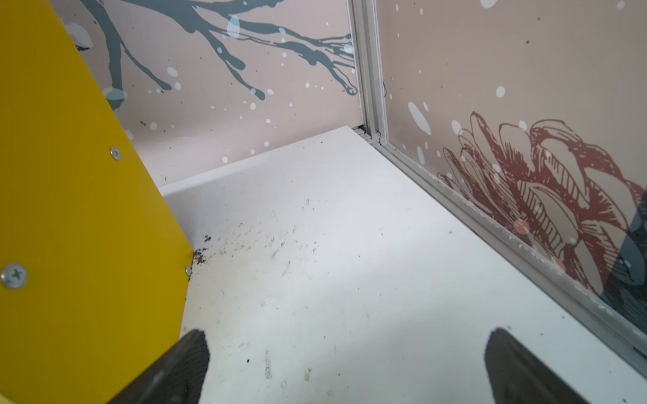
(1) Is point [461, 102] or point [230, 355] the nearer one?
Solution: point [230, 355]
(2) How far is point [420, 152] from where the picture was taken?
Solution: about 45.1 cm
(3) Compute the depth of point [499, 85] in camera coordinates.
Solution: about 25.9 cm
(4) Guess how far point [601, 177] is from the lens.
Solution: about 20.4 cm
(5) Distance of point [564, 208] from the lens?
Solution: about 24.3 cm
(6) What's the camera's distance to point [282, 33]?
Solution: about 45.9 cm
